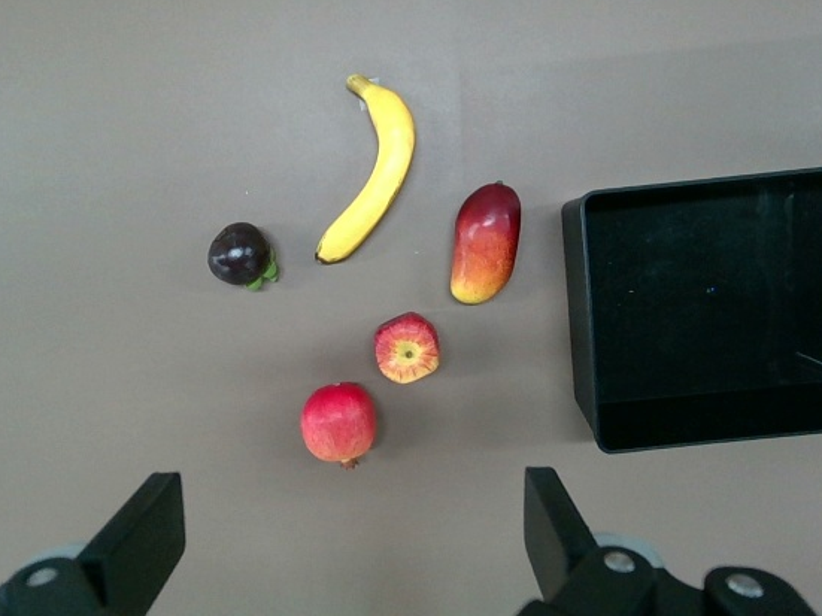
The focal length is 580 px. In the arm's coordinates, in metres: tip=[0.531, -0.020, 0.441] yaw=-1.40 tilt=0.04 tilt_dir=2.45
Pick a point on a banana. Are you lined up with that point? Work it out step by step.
Banana: at (391, 167)
Where the gripper would land: (396, 275)
Error right in the picture ≈ -0.003 m
Error up in the picture ≈ 0.110 m
Picture right, in the arm's axes = (cos(yaw), sin(yaw)) = (cos(-1.40), sin(-1.40)) = (0.170, -0.985)
Picture up, in the arm's axes = (-sin(yaw), cos(yaw)) = (0.985, 0.170)
Move = error right · picture right + error up · picture up = -0.003 · (0.170, -0.985) + 0.110 · (0.985, 0.170) = (0.108, 0.022) m
Target = tip + move = (0.531, -0.020) + (0.108, 0.022) = (0.639, 0.002) m
Distance to move = √(0.108² + 0.022²) = 0.110 m
Lined up (within 0.02 m)? 0.110 ≥ 0.02, so no
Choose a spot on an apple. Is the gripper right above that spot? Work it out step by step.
Apple: at (406, 349)
Where the gripper would land: (396, 275)
Error right in the picture ≈ 0.009 m
Error up in the picture ≈ -0.064 m
Picture right, in the arm's axes = (cos(yaw), sin(yaw)) = (cos(-1.40), sin(-1.40)) = (0.170, -0.985)
Picture up, in the arm's axes = (-sin(yaw), cos(yaw)) = (0.985, 0.170)
Move = error right · picture right + error up · picture up = 0.009 · (0.170, -0.985) + (-0.064) · (0.985, 0.170) = (-0.062, -0.020) m
Target = tip + move = (0.531, -0.020) + (-0.062, -0.020) = (0.469, -0.040) m
Distance to move = √((-0.062)² + (-0.020)²) = 0.065 m
Lined up (within 0.02 m)? 0.065 ≥ 0.02, so no
